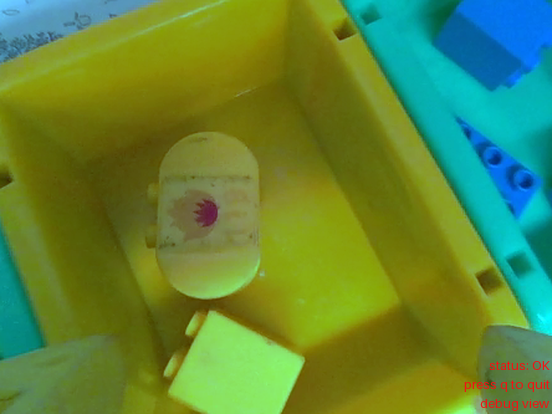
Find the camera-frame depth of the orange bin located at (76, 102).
It's about 16.7cm away.
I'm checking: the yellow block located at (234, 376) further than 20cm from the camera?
no
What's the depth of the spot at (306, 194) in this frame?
Roughly 21.8cm.
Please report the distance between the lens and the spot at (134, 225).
That's 21.2cm.
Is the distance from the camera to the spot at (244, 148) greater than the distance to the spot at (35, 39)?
no
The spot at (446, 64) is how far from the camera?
23.0cm, roughly.
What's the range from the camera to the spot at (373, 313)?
Roughly 21.0cm from the viewpoint.
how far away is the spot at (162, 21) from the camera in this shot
Roughly 15.1cm from the viewpoint.
